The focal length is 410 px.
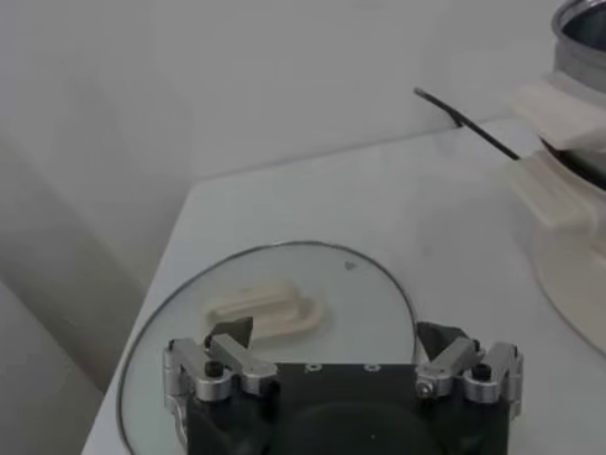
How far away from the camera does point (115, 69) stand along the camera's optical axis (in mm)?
579

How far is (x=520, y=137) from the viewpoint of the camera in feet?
1.941

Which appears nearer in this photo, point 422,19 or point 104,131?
point 422,19

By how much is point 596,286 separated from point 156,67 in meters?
0.581

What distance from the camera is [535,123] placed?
0.781ft

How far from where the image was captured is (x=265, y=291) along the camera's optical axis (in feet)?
1.121

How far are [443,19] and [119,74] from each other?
1.521ft

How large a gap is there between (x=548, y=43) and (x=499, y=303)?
434mm

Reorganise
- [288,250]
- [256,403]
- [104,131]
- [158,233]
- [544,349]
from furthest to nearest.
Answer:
1. [158,233]
2. [104,131]
3. [288,250]
4. [544,349]
5. [256,403]

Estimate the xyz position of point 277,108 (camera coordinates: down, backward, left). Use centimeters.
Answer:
(-18.1, -62.1, 3.9)

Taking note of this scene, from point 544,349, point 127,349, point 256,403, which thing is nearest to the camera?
point 256,403

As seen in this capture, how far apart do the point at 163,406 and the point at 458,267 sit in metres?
0.309

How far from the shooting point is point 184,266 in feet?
1.664

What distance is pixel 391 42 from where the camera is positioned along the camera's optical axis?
1.879 ft

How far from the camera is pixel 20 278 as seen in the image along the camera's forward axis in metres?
0.788

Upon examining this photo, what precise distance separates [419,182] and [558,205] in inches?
11.37

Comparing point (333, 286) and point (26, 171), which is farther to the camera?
point (26, 171)

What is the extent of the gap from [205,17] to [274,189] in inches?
9.81

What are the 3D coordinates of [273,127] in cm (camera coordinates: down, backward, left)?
(-15.5, -63.9, 4.6)

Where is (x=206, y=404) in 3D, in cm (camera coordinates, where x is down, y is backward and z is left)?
(6.2, -14.3, 3.4)

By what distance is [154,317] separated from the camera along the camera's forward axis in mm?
442

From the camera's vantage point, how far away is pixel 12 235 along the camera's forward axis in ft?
2.400

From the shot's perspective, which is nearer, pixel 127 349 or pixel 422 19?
pixel 127 349
